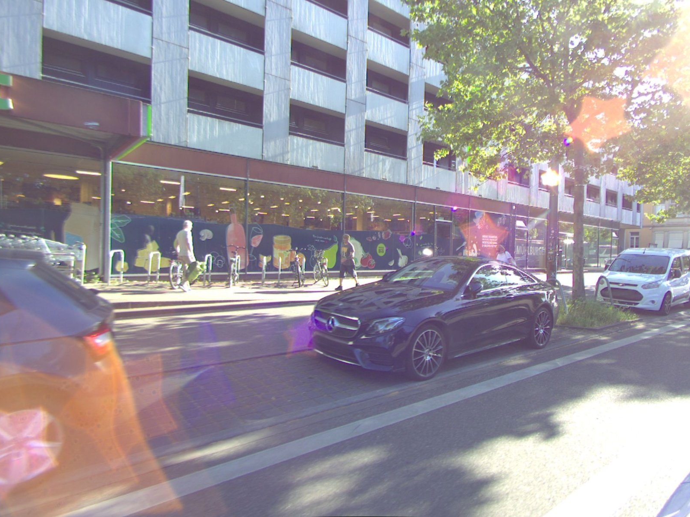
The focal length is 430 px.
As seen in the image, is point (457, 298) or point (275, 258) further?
point (275, 258)

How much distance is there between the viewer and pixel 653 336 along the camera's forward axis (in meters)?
7.82

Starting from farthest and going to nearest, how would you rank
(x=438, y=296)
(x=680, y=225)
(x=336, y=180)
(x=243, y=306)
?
(x=680, y=225) > (x=336, y=180) > (x=243, y=306) > (x=438, y=296)

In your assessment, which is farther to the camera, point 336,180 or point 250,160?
point 336,180

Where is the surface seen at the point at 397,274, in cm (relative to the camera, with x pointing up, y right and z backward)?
(-24, 85, -690)

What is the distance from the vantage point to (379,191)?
1763 centimetres

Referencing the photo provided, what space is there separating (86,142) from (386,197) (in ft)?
37.9

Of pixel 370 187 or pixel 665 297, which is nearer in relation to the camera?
pixel 665 297

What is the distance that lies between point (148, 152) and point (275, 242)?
4.67 metres

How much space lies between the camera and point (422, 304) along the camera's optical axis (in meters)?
5.20

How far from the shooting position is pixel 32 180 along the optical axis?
53.1ft

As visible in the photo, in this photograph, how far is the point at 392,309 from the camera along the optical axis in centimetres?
503

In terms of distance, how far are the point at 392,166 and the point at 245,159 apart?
893 cm

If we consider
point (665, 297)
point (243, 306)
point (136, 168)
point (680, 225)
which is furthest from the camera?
point (680, 225)

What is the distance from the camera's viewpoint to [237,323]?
8.00 m

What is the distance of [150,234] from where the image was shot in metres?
12.4

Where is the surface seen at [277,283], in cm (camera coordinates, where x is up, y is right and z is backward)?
(-77, -213, -1369)

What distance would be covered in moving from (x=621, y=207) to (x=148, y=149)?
4076 centimetres

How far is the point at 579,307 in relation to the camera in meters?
9.56

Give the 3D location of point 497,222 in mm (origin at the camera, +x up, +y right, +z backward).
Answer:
(1893, 8319, -22858)

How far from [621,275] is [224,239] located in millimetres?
11809

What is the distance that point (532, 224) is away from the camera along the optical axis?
89.2ft

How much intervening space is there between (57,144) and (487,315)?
35.2 ft
